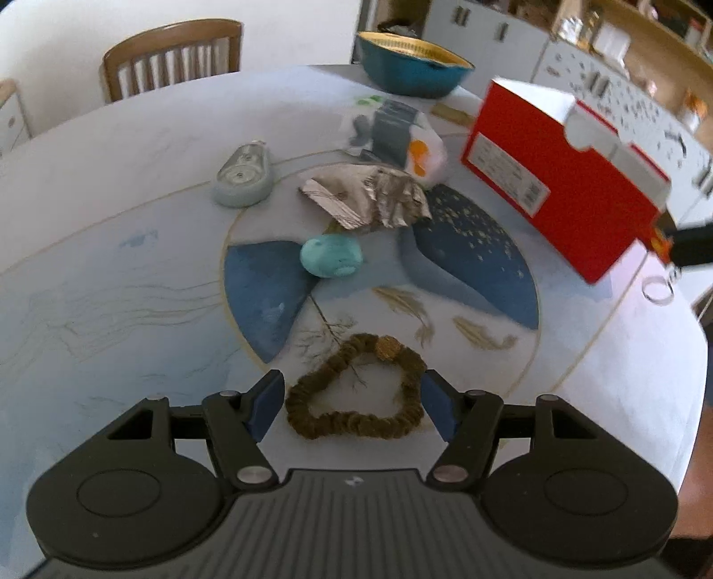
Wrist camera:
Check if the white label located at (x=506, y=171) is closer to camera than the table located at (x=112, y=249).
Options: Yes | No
No
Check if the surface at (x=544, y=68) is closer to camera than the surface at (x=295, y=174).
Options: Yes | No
No
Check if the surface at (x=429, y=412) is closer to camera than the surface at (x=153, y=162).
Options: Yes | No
Yes
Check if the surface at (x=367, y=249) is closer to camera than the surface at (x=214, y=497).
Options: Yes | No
No
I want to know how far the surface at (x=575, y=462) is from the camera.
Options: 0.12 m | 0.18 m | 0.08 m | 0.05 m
0.05 m
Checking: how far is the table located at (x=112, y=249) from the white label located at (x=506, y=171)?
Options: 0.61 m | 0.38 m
0.38 m
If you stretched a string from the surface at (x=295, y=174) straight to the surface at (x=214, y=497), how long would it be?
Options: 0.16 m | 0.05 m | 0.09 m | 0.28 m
0.28 m
